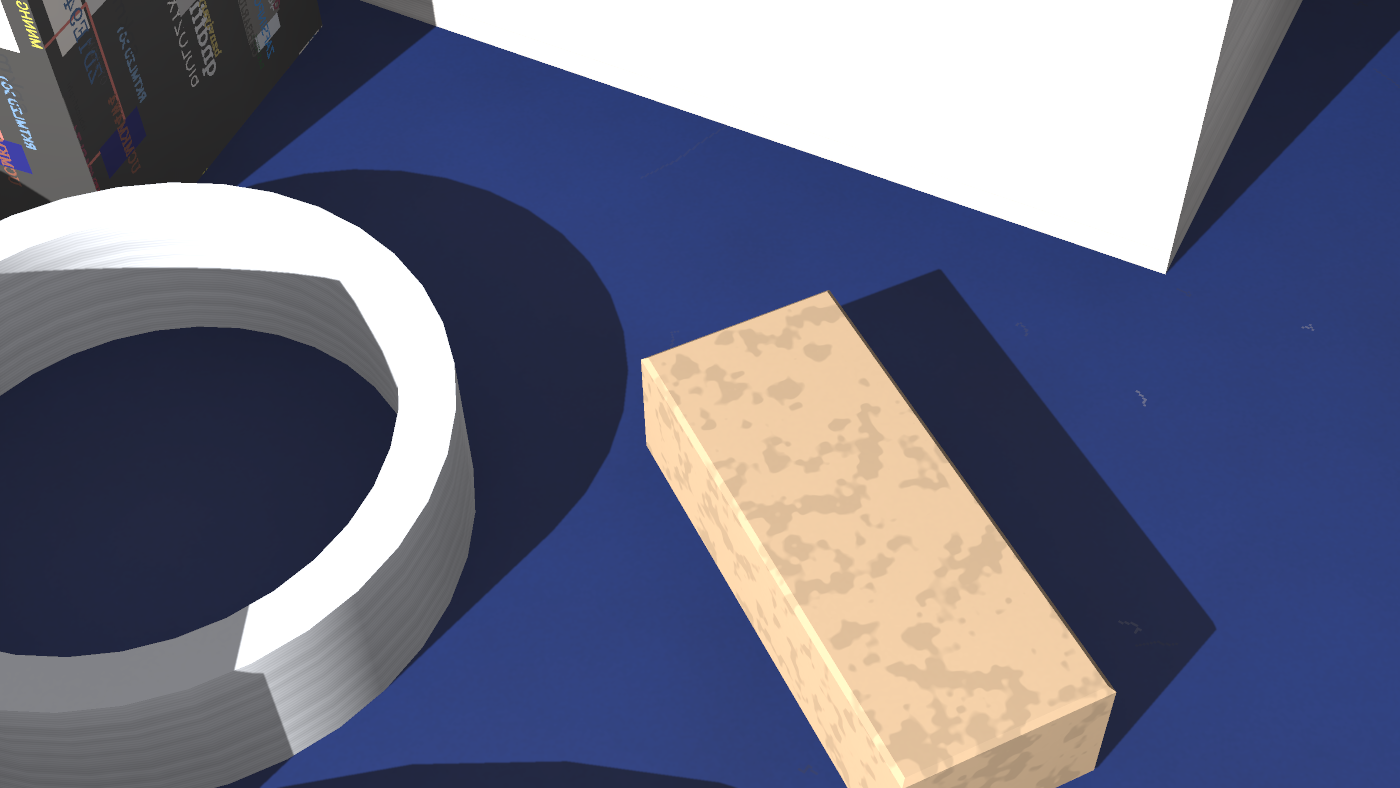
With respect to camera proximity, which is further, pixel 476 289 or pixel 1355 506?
pixel 476 289

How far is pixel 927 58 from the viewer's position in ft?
0.98

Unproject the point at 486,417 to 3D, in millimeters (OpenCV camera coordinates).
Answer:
(-32, 4, 291)

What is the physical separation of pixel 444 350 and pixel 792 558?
0.192 ft

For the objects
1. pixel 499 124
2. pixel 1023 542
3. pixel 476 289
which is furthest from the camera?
pixel 499 124

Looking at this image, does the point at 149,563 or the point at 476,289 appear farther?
the point at 476,289

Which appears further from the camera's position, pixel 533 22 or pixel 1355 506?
pixel 533 22

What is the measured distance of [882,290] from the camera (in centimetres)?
30.6

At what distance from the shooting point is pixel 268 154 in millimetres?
329

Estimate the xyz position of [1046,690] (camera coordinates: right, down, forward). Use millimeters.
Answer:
(42, 36, 234)

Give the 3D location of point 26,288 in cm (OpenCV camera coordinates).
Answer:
(-10.1, -1.6, 28.6)

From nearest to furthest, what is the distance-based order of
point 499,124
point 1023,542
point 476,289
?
point 1023,542 < point 476,289 < point 499,124

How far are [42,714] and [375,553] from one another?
4.4 centimetres

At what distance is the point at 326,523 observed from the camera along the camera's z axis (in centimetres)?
27.9

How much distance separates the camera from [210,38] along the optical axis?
0.32 meters

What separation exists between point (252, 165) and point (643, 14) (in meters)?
0.07

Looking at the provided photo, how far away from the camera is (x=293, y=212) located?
11.24 inches

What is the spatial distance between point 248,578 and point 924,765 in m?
0.10

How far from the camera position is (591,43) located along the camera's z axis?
0.33 meters

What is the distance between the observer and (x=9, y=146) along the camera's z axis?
297mm

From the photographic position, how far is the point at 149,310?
0.983ft

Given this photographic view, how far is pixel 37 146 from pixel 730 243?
0.11 m

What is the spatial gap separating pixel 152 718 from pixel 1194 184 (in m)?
0.17
